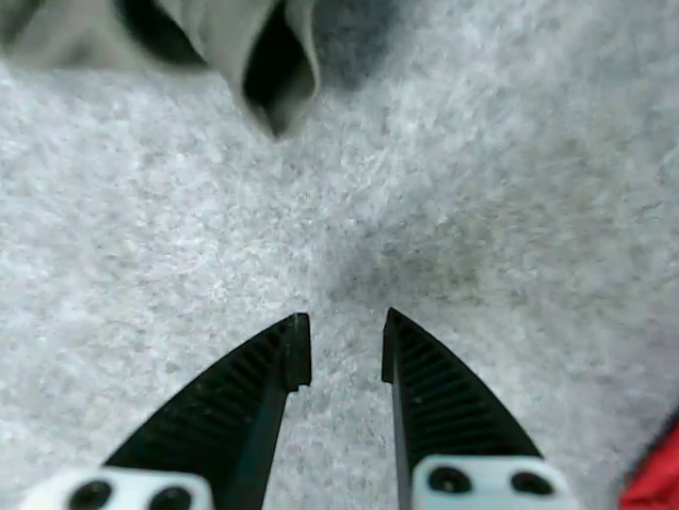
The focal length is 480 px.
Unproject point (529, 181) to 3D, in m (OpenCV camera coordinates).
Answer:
(0.049, -0.019, 0.127)

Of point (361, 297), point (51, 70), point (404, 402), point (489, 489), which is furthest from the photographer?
point (361, 297)

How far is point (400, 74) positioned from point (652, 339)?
0.109 meters

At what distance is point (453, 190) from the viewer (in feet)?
0.418

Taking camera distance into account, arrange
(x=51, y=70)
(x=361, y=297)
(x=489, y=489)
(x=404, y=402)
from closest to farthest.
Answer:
(x=489, y=489) < (x=404, y=402) < (x=51, y=70) < (x=361, y=297)

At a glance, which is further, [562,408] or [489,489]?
[562,408]

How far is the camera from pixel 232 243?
13.2 centimetres

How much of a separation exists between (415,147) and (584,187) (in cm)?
4.6

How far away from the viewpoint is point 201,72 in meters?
0.113

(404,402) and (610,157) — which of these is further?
(610,157)

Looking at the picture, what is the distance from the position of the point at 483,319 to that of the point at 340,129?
70 millimetres

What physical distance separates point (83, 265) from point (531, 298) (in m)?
0.127

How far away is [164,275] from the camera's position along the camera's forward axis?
0.136 meters

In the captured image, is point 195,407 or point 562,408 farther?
point 562,408

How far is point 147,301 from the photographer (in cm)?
13.9

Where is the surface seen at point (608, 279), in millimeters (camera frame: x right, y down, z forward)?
(75, 7, 139)

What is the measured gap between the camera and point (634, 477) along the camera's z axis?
0.173 meters

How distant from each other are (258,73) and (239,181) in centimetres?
3.0

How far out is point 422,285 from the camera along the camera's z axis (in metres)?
0.139

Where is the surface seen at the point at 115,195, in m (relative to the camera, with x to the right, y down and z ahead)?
(-0.059, -0.015, 0.126)

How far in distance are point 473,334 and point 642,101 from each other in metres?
0.074

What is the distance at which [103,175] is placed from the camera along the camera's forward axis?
0.124 m

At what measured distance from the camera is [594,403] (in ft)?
0.519
